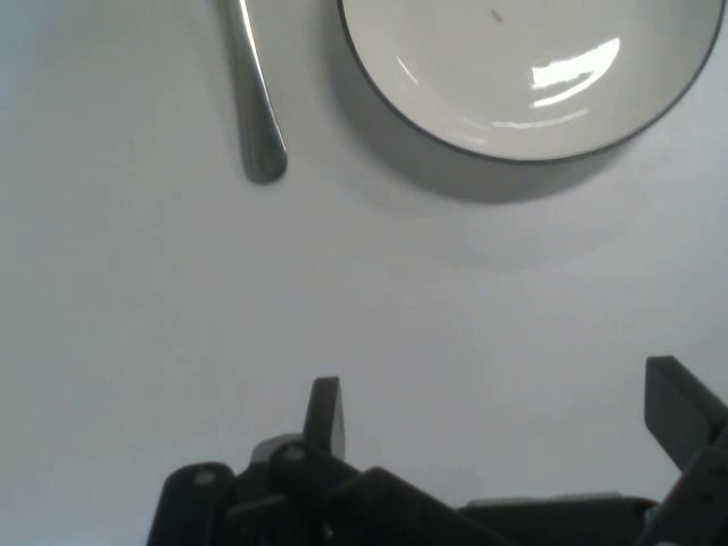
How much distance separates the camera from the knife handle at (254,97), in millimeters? The knife handle at (254,97) sits about 358 mm away.
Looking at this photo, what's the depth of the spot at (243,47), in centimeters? The spot at (243,47) sits about 35.9 cm away.
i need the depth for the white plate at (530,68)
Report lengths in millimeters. I'd say 352 mm.
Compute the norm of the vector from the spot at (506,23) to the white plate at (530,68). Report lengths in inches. It's about 1.1 in.
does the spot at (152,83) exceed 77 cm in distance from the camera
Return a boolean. false
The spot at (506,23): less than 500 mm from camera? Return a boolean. true
